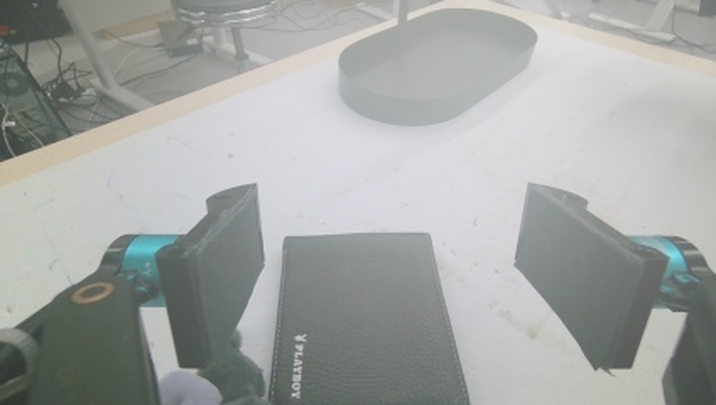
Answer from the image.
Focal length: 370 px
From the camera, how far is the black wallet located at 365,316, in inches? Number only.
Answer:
8.0
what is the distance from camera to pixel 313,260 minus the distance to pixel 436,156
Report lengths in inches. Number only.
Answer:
-4.1
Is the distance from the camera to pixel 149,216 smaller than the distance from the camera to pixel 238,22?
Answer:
Yes.
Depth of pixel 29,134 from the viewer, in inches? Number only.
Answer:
47.4
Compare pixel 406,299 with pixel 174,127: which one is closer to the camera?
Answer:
pixel 406,299
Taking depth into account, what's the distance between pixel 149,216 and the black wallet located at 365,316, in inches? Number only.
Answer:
7.1
